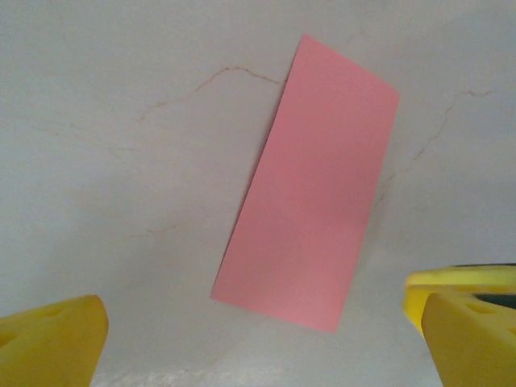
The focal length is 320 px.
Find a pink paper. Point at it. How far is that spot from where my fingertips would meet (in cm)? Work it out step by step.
Where the fingertips would meet: at (263, 311), depth ≈ 9.4 cm
Pink paper: at (289, 264), depth ≈ 22.1 cm
Ahead = object depth − fingertip depth = 22.1 − 9.4 = 12.7 cm
Right of the fingertips ≈ 2.0 cm
Down from the fingertips ≈ 1.5 cm
Distance = √(ahead² + right² + down²) = √(12.7² + 2.0² + 1.5²) = 12.9 cm
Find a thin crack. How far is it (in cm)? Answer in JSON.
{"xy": [221, 72], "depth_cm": 20.1}
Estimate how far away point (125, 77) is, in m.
0.176
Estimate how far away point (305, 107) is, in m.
0.228
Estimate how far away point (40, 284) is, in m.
0.159
